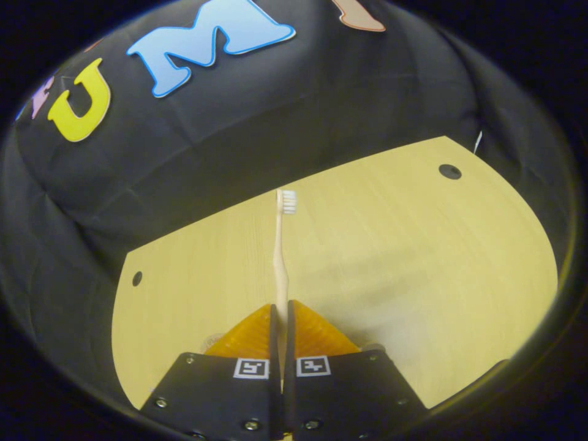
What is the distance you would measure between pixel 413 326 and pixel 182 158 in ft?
2.056

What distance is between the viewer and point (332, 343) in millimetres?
83

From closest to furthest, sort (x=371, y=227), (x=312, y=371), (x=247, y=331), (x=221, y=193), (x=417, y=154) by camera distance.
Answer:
1. (x=312, y=371)
2. (x=247, y=331)
3. (x=371, y=227)
4. (x=417, y=154)
5. (x=221, y=193)

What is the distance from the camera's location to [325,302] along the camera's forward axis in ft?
0.945

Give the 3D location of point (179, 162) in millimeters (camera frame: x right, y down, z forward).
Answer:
(-295, -183, 455)

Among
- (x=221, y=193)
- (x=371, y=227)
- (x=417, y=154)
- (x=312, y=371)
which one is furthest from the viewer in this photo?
(x=221, y=193)

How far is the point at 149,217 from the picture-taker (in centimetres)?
57.3

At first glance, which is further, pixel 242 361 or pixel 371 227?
pixel 371 227

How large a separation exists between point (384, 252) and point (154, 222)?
0.702m

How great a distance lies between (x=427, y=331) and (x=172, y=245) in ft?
2.316

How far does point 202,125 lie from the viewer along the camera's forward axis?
1.301 feet

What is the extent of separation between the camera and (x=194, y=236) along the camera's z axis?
546mm

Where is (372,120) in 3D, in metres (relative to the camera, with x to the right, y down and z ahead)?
(0.216, -0.309, 0.456)

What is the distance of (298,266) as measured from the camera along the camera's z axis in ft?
1.150

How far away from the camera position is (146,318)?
37.9cm

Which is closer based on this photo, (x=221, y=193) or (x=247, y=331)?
(x=247, y=331)

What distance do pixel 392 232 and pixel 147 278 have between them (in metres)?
0.692

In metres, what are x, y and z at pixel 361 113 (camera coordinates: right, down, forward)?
(0.179, -0.318, 0.437)

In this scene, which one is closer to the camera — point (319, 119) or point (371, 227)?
point (371, 227)

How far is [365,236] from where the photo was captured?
340 millimetres

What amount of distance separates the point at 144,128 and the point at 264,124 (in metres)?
0.309

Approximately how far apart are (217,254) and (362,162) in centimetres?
44.1

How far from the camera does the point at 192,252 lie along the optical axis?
0.496m
